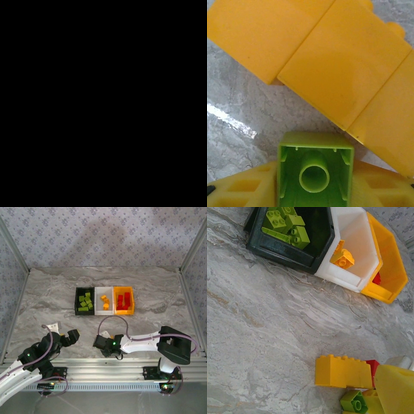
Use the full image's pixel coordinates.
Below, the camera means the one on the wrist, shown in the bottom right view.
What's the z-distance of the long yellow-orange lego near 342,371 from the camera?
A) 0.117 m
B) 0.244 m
B
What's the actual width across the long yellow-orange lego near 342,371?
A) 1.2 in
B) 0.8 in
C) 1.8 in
C
